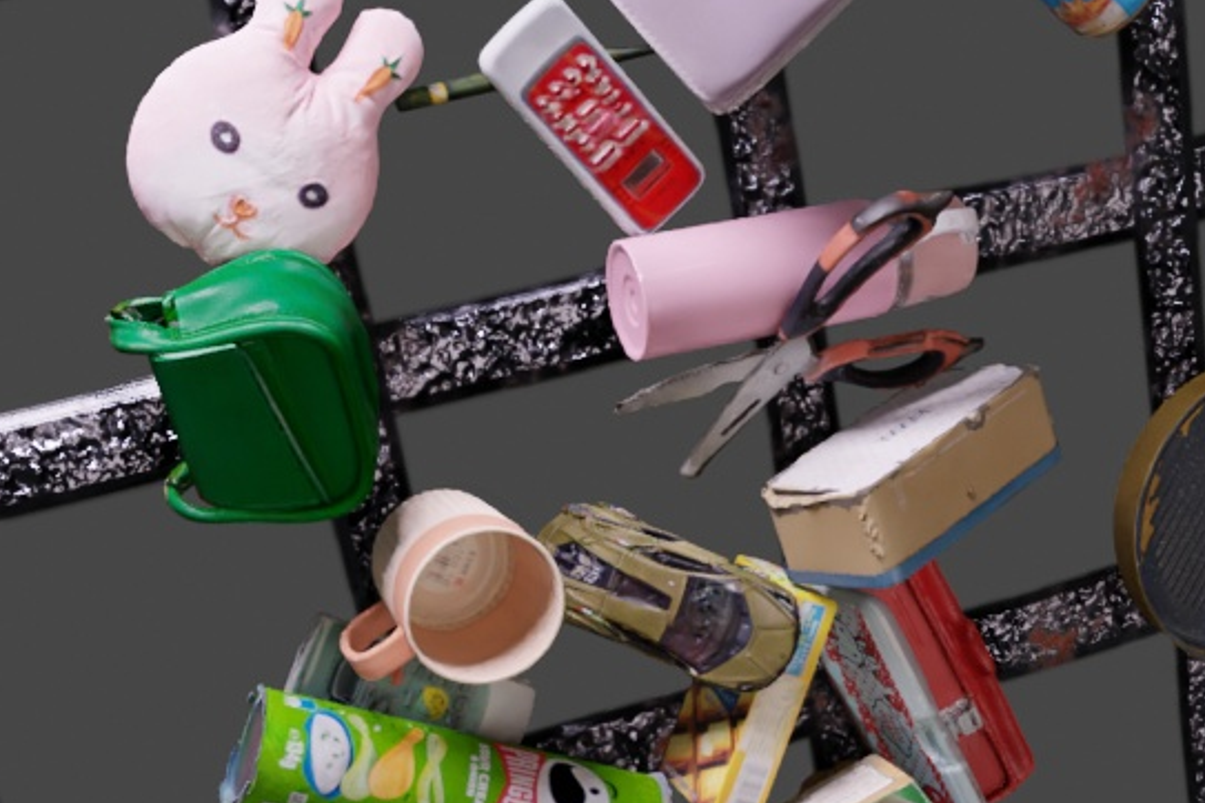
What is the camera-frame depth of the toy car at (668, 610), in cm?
111.1
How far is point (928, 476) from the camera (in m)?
1.090
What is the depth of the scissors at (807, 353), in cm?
109.5
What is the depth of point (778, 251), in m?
1.067
